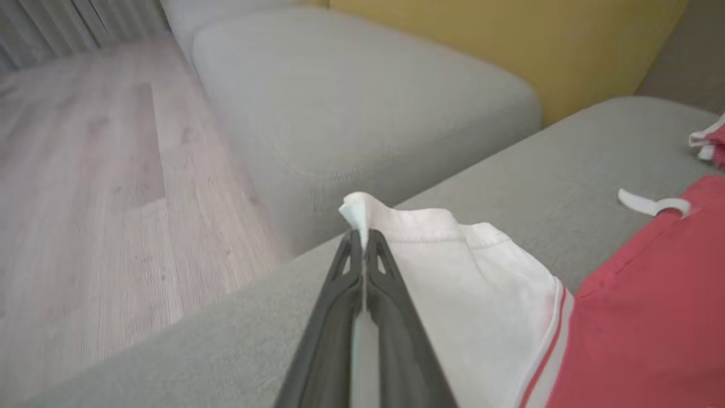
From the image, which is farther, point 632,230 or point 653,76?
point 653,76

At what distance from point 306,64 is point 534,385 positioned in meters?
0.672

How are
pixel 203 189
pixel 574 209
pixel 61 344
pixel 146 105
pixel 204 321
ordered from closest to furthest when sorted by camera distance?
1. pixel 204 321
2. pixel 574 209
3. pixel 61 344
4. pixel 203 189
5. pixel 146 105

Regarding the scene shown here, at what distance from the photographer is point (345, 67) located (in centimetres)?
58.7

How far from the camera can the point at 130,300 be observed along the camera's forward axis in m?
0.641

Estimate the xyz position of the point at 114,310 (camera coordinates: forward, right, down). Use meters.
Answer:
(0.625, -0.581, 0.220)

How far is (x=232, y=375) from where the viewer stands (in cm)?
19.2

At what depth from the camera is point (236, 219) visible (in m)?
0.806

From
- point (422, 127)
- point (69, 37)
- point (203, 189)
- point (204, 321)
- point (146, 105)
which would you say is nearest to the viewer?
point (204, 321)

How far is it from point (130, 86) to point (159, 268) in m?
1.505

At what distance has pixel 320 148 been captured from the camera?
1.397 ft

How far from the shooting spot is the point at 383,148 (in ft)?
1.403

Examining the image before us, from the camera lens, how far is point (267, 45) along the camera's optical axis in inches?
29.00

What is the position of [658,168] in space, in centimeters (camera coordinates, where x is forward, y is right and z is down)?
(31.2, 35.2, -5.8)

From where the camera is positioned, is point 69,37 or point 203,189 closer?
point 203,189

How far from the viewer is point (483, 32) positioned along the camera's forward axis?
0.646m

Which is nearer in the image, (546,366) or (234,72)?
(546,366)

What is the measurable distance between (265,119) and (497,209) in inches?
16.52

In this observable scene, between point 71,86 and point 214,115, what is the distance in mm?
1304

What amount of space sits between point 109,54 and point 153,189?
2.102 m

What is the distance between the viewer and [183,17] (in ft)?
4.234

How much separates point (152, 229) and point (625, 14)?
119.2 cm

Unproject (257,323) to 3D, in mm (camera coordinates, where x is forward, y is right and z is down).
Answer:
(222, -84, 86)
